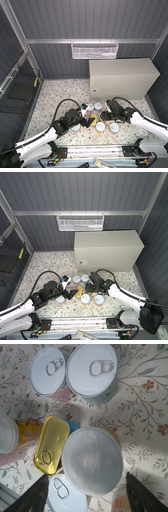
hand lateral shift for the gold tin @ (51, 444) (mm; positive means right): -63
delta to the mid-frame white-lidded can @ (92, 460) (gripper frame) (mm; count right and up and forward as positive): [6, 8, 16]
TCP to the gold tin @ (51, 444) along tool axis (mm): 77
